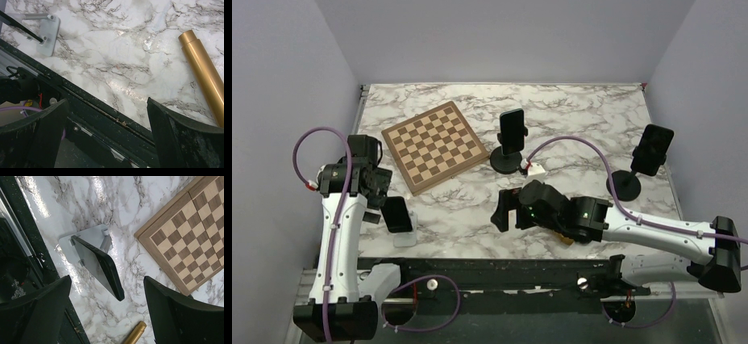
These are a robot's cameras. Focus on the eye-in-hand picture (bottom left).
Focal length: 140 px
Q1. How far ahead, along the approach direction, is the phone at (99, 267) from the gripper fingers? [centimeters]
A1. About 2.8 centimeters.

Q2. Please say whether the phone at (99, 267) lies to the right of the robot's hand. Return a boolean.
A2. False

